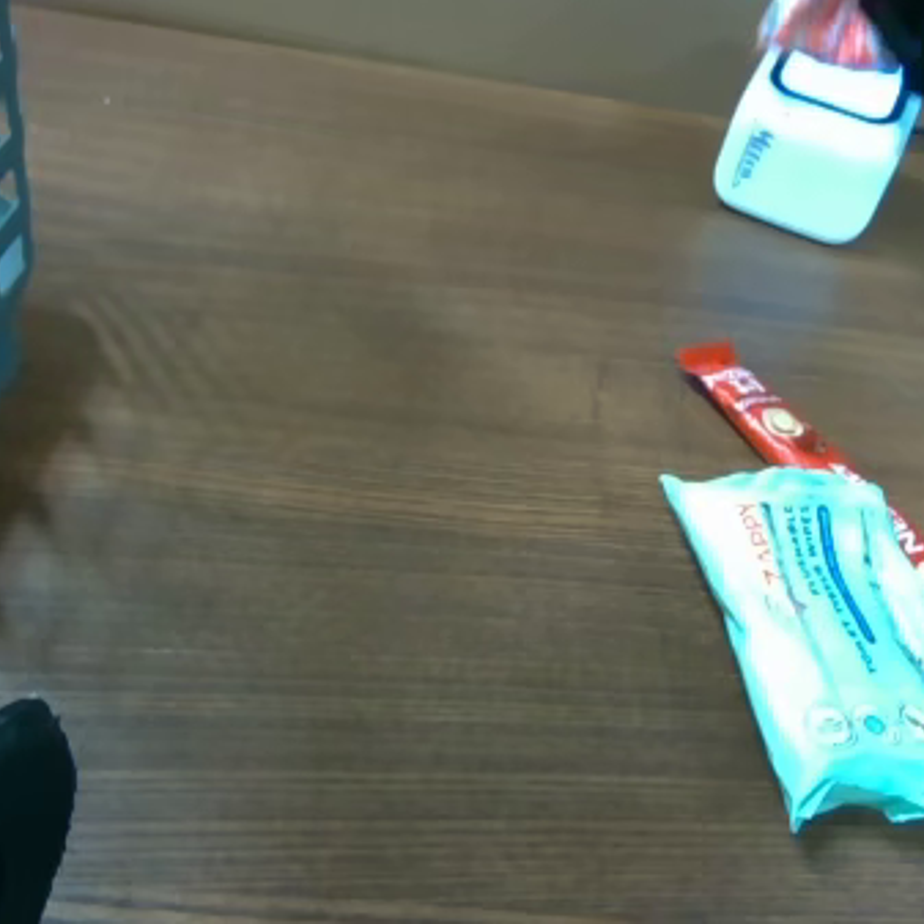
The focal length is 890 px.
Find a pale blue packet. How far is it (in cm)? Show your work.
Location: (865, 692)
Edge pixels: (777, 470), (910, 819)
Size in pixels = sqrt((910 - 777)^2 + (819 - 470)^2) = 373 px
Physical size: about 11.5 cm
Depth = focal length * physical size / size in pixels = 890 * 11.5 / 373 = 27.4 cm
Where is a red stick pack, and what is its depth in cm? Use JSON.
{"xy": [785, 440], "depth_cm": 34.9}
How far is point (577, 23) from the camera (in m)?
0.562
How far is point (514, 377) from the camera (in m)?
0.366
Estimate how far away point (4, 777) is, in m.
0.083
